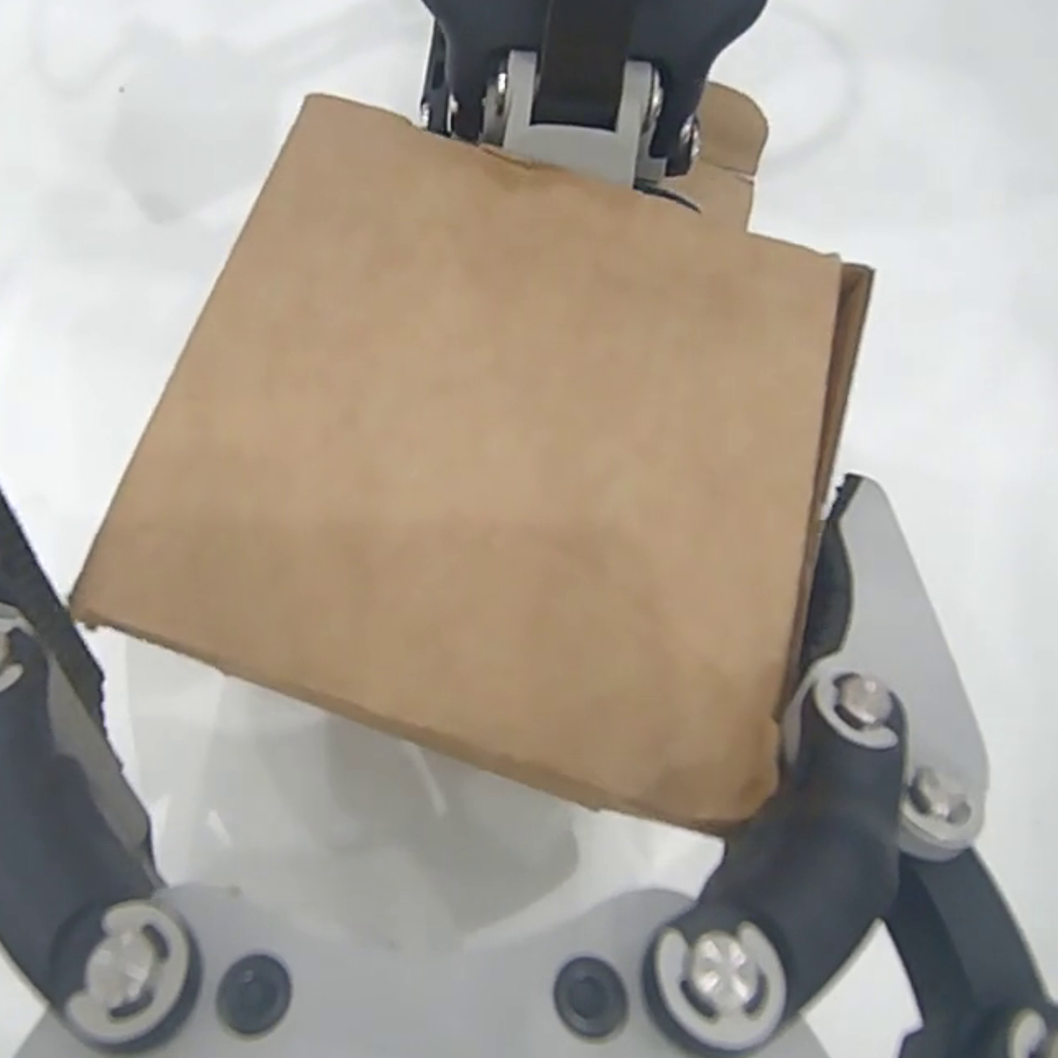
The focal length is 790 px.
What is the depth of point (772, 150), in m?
0.215
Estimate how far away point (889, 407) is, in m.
0.190
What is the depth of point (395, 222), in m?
0.105
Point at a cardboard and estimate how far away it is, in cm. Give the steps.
Location: (482, 461)
Endpoints: (215, 287), (821, 508)
Span in the image = √((821 - 215)² + (508 - 287)²) = 645 px
Actual span ≈ 8.1 cm
Depth = focal length × actual span / span in the image = 790 × 8.1 / 645 = 9.9 cm
